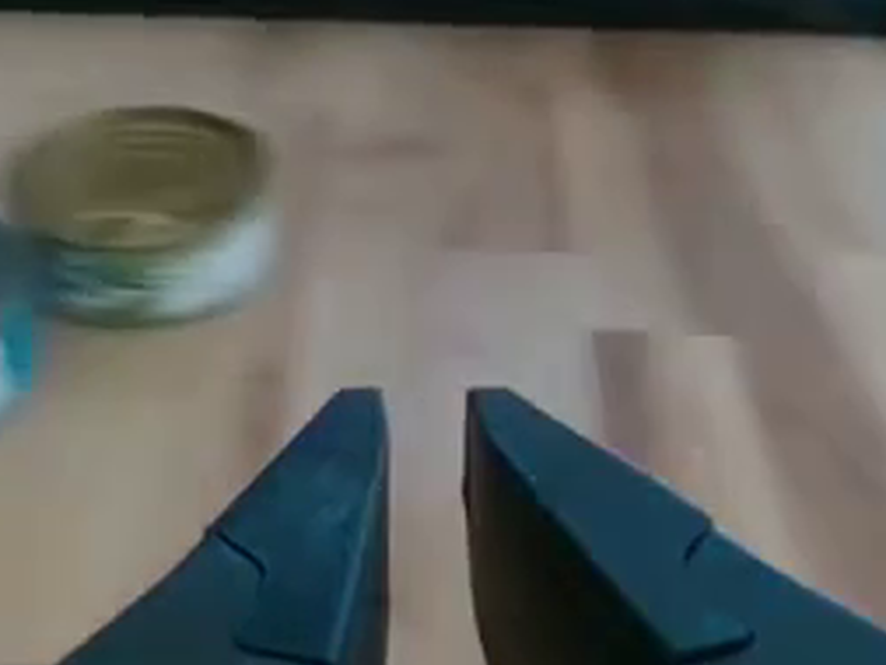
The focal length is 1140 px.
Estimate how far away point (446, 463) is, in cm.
31.1
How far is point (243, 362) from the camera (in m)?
0.346
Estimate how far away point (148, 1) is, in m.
0.568
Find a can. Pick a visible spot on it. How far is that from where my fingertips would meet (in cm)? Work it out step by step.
Where the fingertips would meet: pixel (444, 437), depth: about 10.9 cm
Can: pixel (145, 183), depth: about 37.1 cm
Ahead = object depth - fingertip depth = 37.1 - 10.9 = 26.2 cm
Right of the fingertips: about -7.2 cm
Down from the fingertips: about -3.8 cm
Straight-line distance = sqrt(ahead^2 + right^2 + down^2) = sqrt(26.2^2 + (-7.2)^2 + (-3.8)^2) = 27.4 cm
